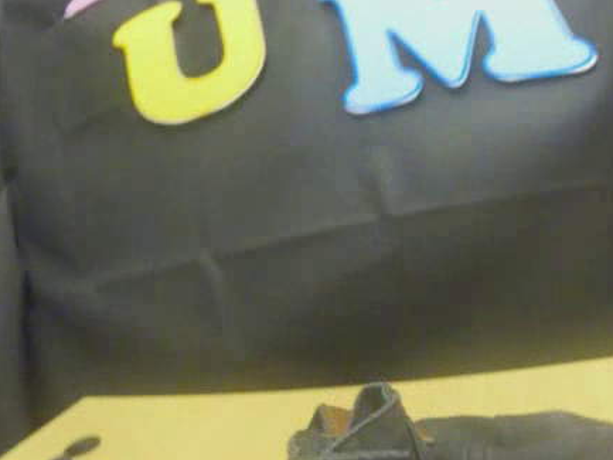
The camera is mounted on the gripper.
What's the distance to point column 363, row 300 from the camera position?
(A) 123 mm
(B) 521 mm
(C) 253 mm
B

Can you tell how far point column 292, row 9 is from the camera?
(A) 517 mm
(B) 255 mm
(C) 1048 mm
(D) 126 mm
A

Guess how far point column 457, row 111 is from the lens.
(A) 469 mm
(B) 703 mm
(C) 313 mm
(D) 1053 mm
A

